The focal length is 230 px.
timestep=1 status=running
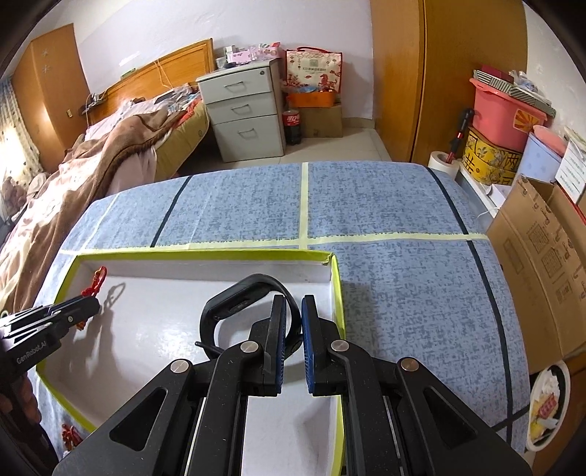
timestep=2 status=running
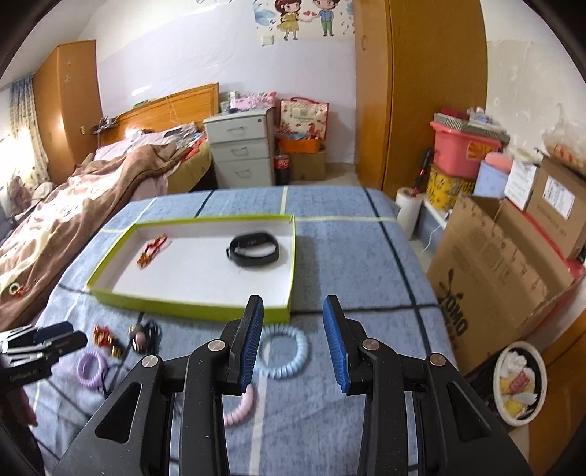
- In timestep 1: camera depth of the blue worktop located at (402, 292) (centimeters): 14.3
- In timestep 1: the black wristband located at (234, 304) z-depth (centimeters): 13.1
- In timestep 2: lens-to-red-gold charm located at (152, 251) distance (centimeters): 30.0
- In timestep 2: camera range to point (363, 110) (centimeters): 118.2
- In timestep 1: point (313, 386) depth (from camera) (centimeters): 6.1
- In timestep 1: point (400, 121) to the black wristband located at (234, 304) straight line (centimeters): 106.1
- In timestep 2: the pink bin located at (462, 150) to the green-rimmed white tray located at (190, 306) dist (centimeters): 100.5
